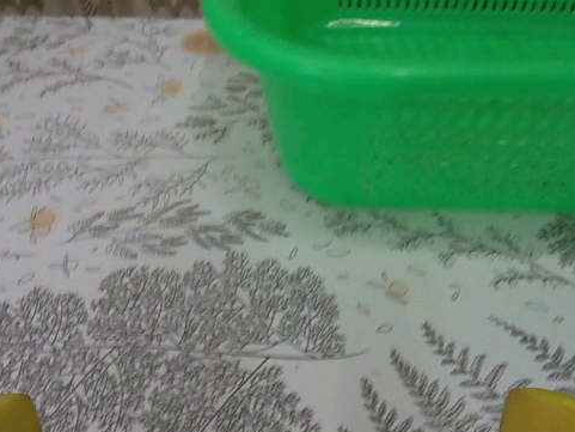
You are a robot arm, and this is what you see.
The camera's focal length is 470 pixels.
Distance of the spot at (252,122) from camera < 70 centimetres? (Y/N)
Y
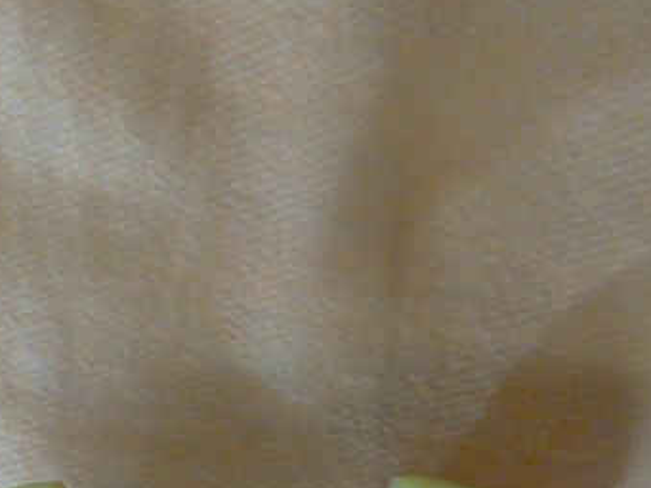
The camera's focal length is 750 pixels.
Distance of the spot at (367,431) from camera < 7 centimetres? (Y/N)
N
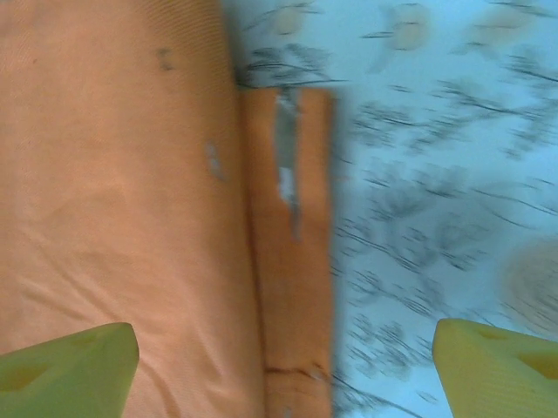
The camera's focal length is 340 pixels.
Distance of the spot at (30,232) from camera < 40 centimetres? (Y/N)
Y
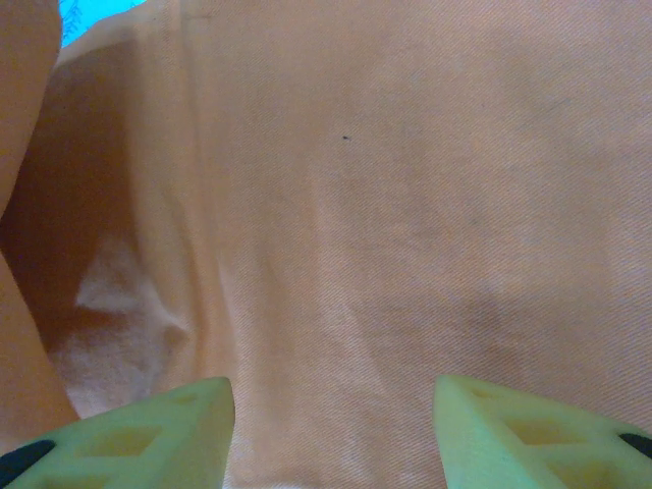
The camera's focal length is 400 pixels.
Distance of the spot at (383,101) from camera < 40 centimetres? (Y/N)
Y
